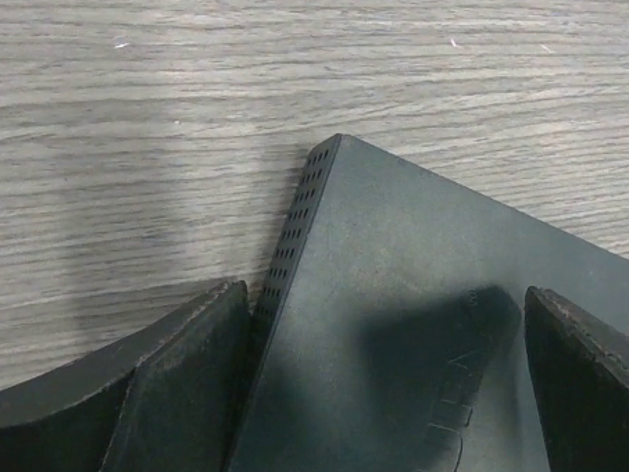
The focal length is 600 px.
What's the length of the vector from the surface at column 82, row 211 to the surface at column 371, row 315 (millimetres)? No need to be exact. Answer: Looks like 71 millimetres.
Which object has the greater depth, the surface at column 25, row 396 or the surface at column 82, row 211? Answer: The surface at column 82, row 211, it's more distant.
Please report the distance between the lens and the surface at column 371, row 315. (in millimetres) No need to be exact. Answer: Roughly 137 millimetres.
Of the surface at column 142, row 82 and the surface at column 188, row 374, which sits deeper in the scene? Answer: The surface at column 142, row 82 is further.
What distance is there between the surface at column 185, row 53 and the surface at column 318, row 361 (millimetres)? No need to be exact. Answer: Around 83 millimetres.
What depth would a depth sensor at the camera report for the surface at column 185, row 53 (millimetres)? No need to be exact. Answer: Maybe 154 millimetres.
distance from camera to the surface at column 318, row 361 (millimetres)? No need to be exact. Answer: Its depth is about 134 millimetres.
